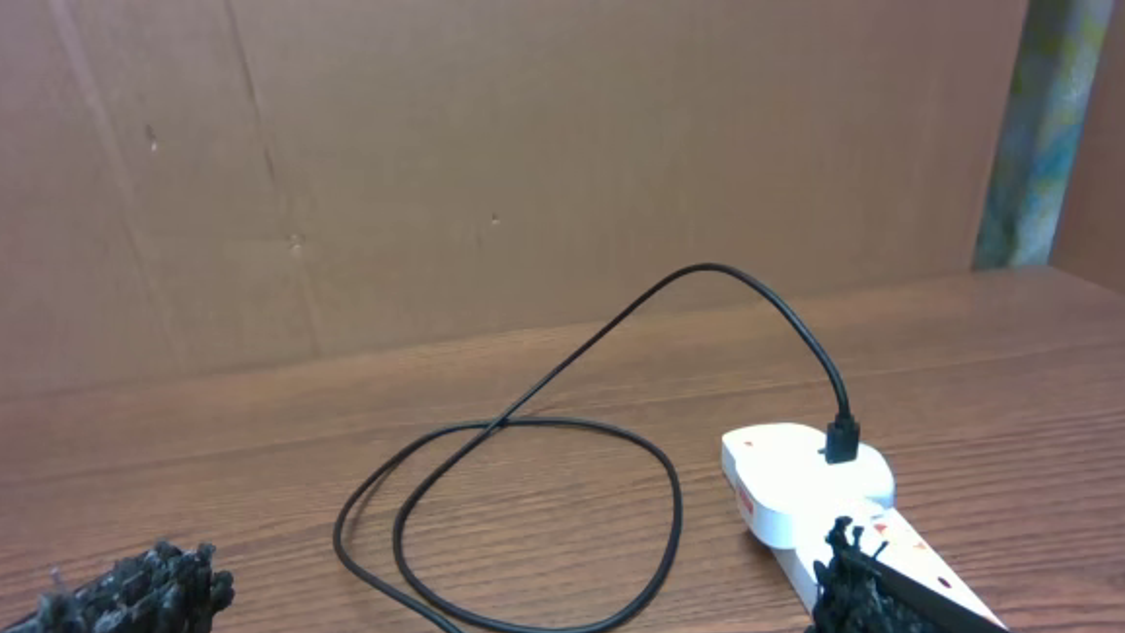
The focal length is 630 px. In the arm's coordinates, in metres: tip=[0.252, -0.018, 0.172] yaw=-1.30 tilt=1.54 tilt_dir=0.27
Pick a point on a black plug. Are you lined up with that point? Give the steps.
Black plug: pixel (841, 429)
Where the gripper would land if it went straight down: below the picture
Error right in the picture ~ 0.140 m
Error up in the picture ~ 0.181 m
Picture right, in the arm's axes = (cos(yaw), sin(yaw)) = (cos(-1.30), sin(-1.30)) = (0.267, -0.964)
Picture up, in the arm's axes = (-sin(yaw), cos(yaw)) = (0.964, 0.267)
Move = error right * picture right + error up * picture up = 0.140 * (0.267, -0.964) + 0.181 * (0.964, 0.267) = (0.212, -0.087) m
Target = tip + move = (0.252, -0.018) + (0.212, -0.087) = (0.464, -0.105) m
Distance to move = sqrt(0.212**2 + (-0.087)**2) = 0.229 m
Lined up (within 0.02 m)? 0.229 >= 0.02, so no
